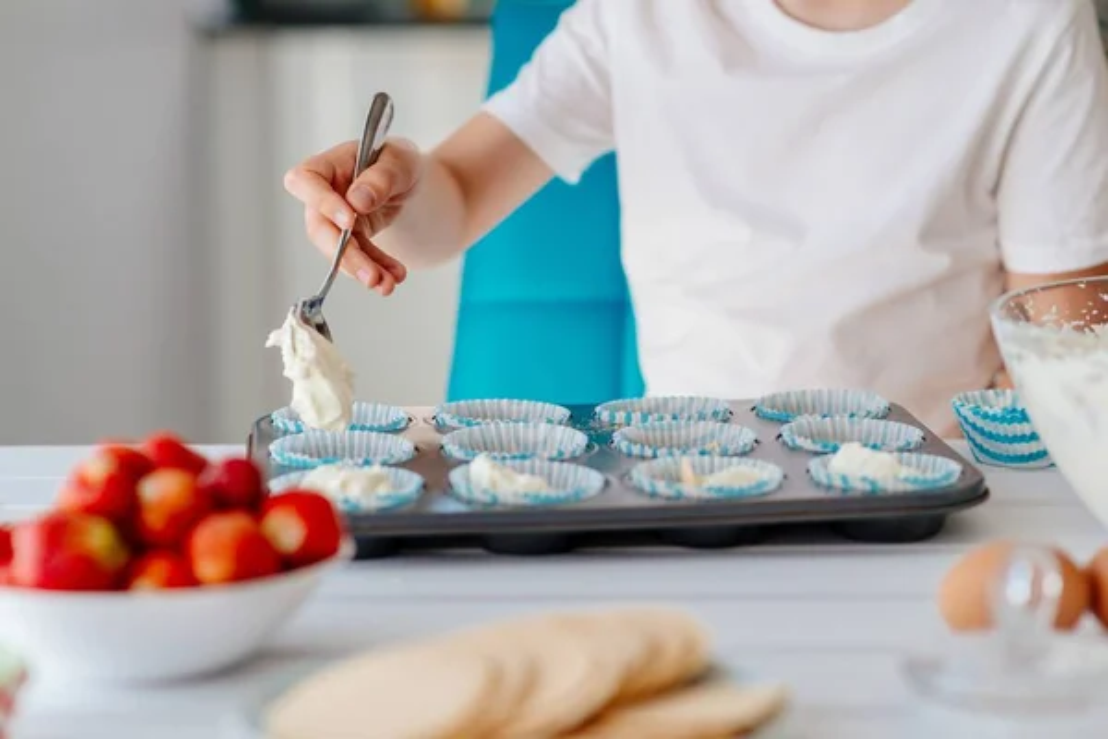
Question: Can I get the width of the metal fork?
(1) 3 cm
(2) 5 cm
Answer: 1

Question: Longest side of the muffin tin — how long?
(1) 32 cm
(2) 78 cm
(3) 121 cm
(4) 50 cm
Answer: 1

Question: Say the depth of the metal fork.
(1) 284 cm
(2) 132 cm
Answer: 2

Question: What does the cupcake liner at column 551, row 472 measure lengthwise?
(1) 7 cm
(2) 4 cm
Answer: 1

Question: The length of the red strawberry at column 67, row 553 is what?
(1) 7 cm
(2) 4 cm
Answer: 2

Question: Please compute the straight-line distance between the muffin tin at column 649, row 512 and the red strawberry at column 67, row 553.
(1) 28 cm
(2) 16 cm
(3) 51 cm
Answer: 1

